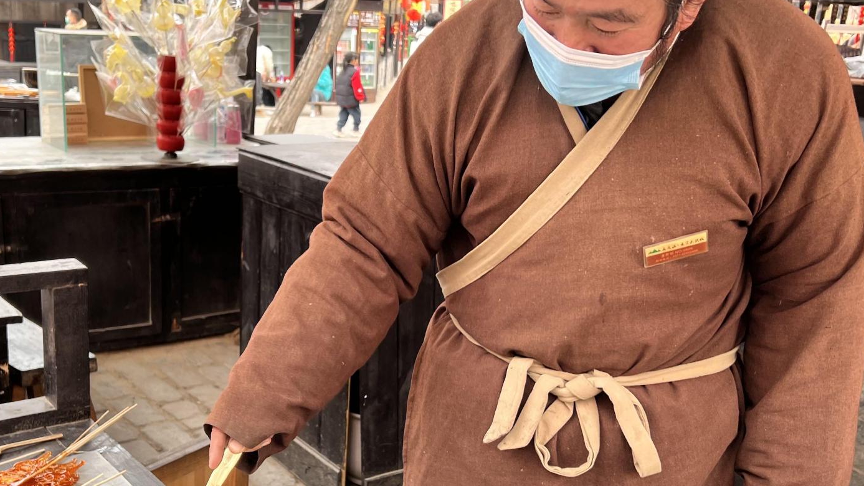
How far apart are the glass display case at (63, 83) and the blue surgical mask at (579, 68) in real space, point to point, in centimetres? 273.0 cm or so.
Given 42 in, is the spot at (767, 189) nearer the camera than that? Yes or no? No.
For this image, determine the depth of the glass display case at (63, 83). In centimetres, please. 395.9 cm.
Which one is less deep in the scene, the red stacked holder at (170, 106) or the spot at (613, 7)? Should be the spot at (613, 7).
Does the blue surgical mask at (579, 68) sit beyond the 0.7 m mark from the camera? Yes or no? Yes.
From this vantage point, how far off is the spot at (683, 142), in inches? The depth is 61.8 in.
